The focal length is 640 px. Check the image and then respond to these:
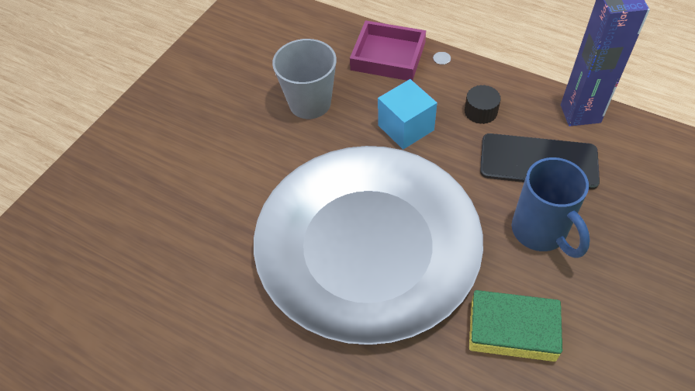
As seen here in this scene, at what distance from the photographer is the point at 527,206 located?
2.284 feet

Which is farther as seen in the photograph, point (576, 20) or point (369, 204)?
point (576, 20)

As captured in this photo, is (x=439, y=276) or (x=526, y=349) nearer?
(x=526, y=349)

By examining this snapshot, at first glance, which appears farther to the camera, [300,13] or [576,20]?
[576,20]

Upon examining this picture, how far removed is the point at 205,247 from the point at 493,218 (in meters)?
0.349

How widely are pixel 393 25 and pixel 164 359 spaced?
22.10 inches

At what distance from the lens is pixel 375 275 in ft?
2.386

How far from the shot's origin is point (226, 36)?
0.974 metres

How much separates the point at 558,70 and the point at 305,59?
1.579 meters

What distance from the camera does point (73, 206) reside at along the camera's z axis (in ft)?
2.644

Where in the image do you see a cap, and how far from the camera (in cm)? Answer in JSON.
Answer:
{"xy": [482, 104], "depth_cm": 83.6}

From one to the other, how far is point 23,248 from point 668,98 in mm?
2023

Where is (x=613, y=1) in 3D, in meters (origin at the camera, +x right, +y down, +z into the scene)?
(0.293, -0.213, 0.699)

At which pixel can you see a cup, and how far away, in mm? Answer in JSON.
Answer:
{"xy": [306, 68], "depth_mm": 876}

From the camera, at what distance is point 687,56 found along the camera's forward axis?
2.222m

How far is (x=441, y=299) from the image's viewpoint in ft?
2.273

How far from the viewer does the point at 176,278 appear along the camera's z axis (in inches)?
29.17

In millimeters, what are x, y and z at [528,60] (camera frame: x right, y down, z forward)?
(639, -475, 2244)

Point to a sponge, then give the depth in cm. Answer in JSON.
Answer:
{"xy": [516, 326], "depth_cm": 66.0}

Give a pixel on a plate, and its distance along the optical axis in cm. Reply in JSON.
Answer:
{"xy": [368, 245], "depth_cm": 75.0}

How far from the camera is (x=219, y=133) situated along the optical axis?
86.5cm
